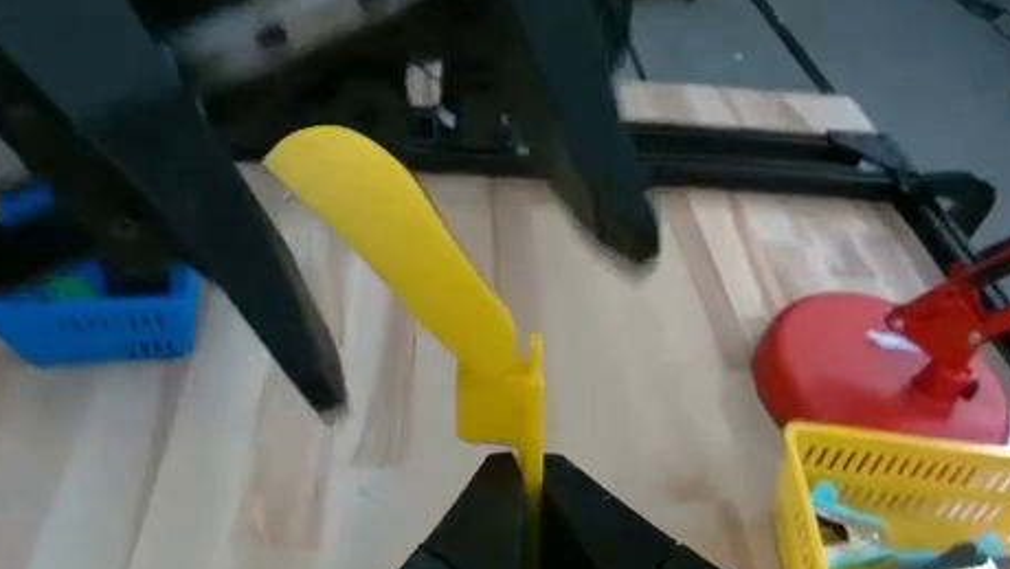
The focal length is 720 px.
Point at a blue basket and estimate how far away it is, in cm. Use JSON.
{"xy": [141, 328], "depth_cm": 38.8}
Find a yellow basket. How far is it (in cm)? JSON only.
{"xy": [951, 493], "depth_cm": 37.3}
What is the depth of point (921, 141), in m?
2.531
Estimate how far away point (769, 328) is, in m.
0.460
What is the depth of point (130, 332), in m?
0.390
